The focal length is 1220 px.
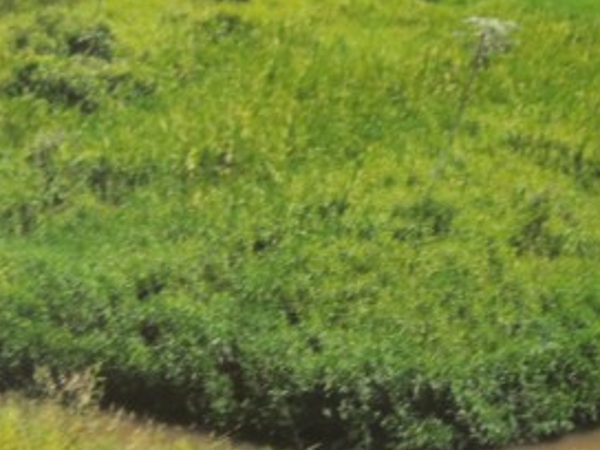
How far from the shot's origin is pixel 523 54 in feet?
70.7

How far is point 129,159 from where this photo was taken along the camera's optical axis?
589 inches

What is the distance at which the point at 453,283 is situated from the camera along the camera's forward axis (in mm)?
12558

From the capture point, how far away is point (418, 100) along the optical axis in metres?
18.2

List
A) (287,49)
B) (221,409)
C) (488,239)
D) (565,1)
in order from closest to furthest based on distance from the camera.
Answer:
(221,409), (488,239), (287,49), (565,1)

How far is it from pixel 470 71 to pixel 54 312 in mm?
10152

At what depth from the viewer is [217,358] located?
11.3 m

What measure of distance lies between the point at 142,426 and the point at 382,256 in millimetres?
3206

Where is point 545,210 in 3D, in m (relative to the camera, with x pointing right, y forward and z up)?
(2.83, 14.17, 0.17)

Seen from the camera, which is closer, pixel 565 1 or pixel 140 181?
pixel 140 181

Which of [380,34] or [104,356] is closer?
[104,356]

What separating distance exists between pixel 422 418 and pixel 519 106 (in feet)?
27.4

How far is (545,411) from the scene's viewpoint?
1154cm

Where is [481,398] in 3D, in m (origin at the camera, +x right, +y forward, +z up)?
(1.65, 11.26, -1.57)

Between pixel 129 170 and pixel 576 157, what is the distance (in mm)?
5967

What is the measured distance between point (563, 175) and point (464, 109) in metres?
2.64

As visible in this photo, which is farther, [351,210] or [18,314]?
[351,210]

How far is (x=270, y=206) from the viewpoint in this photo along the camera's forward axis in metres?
13.9

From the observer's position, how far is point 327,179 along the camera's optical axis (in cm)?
1478

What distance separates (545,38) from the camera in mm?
23147

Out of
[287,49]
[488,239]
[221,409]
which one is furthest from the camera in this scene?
[287,49]

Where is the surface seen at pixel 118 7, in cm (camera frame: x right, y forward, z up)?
(-370, 2466, 442)

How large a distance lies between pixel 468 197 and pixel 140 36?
8826mm
